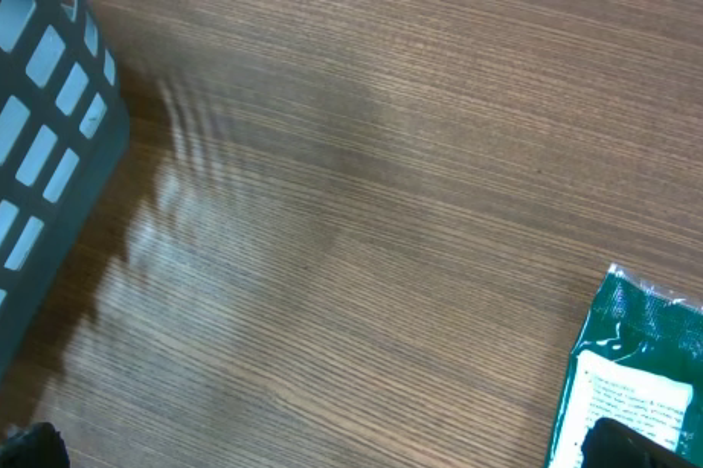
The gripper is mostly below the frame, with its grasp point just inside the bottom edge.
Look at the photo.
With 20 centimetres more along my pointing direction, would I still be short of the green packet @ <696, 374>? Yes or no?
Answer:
no
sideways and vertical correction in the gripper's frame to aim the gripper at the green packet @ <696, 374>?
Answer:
right by 17.6 centimetres / down by 7.3 centimetres
